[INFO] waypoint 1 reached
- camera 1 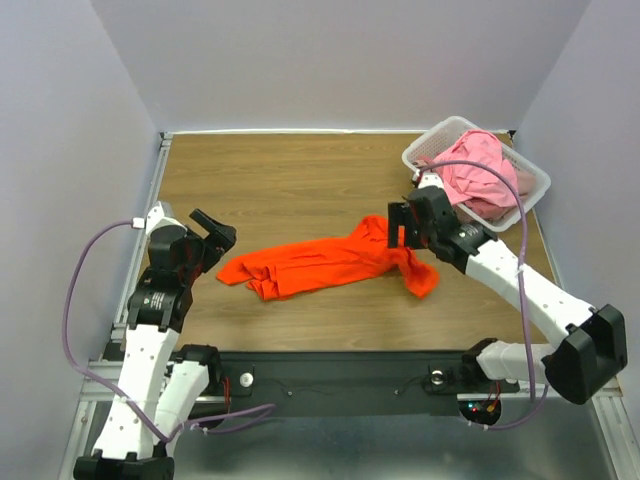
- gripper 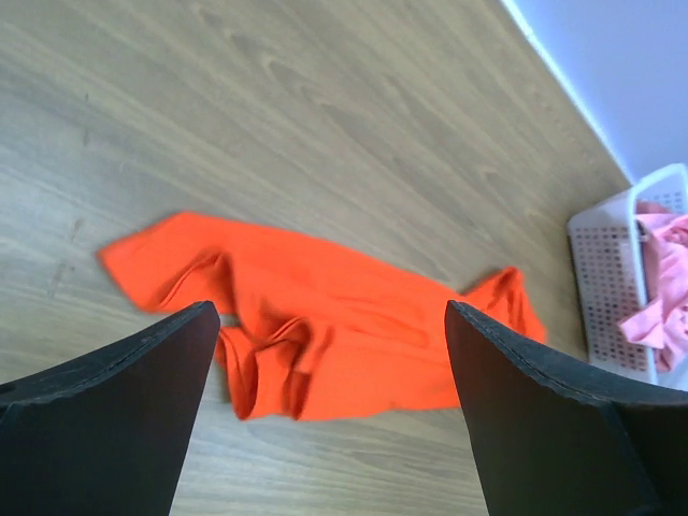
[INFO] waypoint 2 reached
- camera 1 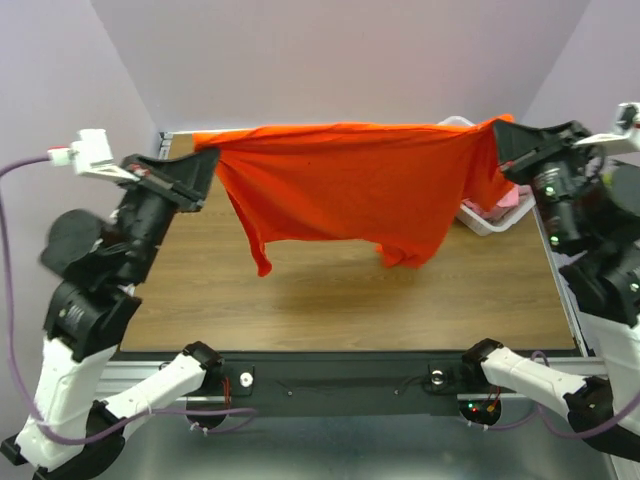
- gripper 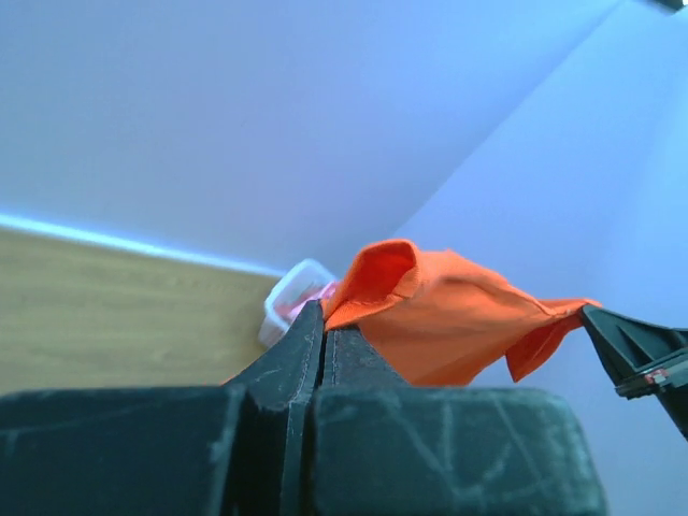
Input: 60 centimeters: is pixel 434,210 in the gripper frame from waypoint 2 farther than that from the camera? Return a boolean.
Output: True
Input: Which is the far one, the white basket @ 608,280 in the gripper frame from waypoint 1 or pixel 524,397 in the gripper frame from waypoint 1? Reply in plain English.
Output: The white basket @ 608,280 in the gripper frame from waypoint 1, I'd say.
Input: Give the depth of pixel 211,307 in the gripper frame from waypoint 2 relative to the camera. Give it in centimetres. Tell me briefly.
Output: Approximately 84.4 centimeters.
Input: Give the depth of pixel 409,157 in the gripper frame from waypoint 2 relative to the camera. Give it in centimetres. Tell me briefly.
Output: Close to 94.1 centimeters.
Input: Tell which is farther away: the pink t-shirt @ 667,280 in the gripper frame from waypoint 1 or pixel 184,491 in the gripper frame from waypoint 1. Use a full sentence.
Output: The more distant is the pink t-shirt @ 667,280 in the gripper frame from waypoint 1.
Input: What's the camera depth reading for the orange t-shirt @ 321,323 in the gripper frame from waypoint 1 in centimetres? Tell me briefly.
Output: The depth is 33.4 centimeters.
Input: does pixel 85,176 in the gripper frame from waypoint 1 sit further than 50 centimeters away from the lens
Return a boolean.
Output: False
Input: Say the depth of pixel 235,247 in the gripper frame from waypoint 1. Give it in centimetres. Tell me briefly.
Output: It's roughly 31.9 centimeters from the lens.
